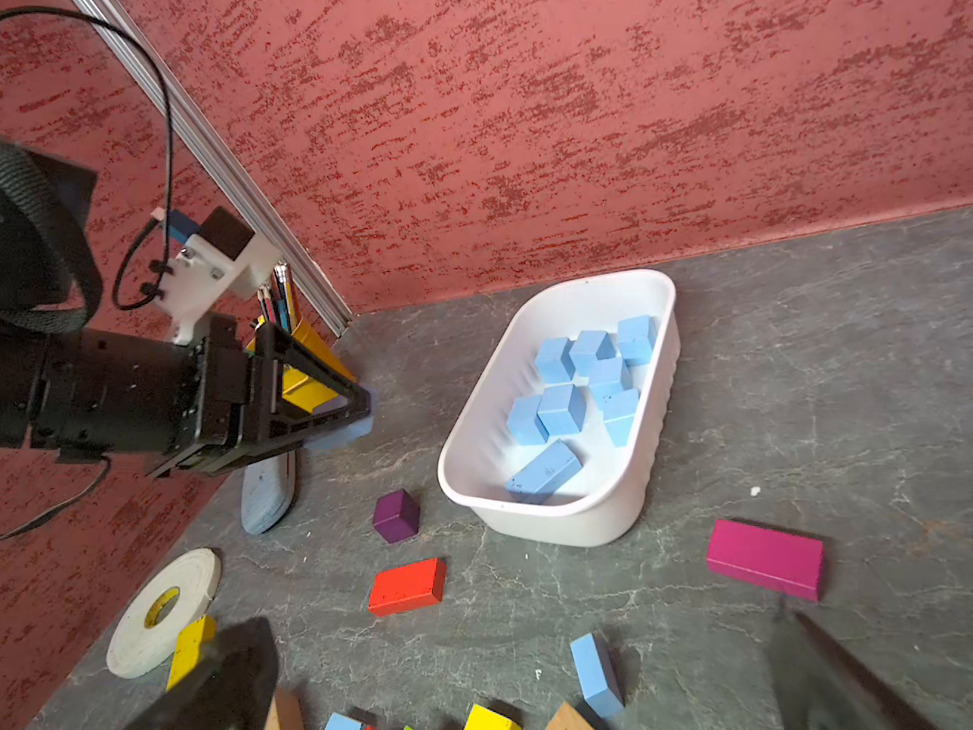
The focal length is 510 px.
If this scene were split into depth-ordered layers for compositing, would the layer for the pink block at <764, 557> sit below the layer for the paler blue cube at <563, 403>? No.
If the photo were cut along a vertical line running between the pink block at <764, 557> and the blue block at <588, 651>, which piece would hold the pink block at <764, 557>, the left or right one? Right.
If I crop a thin strip at a time from the right side, which of the pink block at <764, 557> or the paler blue cube at <563, 403> stays in the picture longer? The paler blue cube.
To approach the blue block at <588, 651> from its side facing away from the gripper, should you come in from the left or right, in the camera's view? Right.
If the camera may only move in a straight line, which of the pink block at <764, 557> or the paler blue cube at <563, 403> is the shorter trip to bump? The pink block.
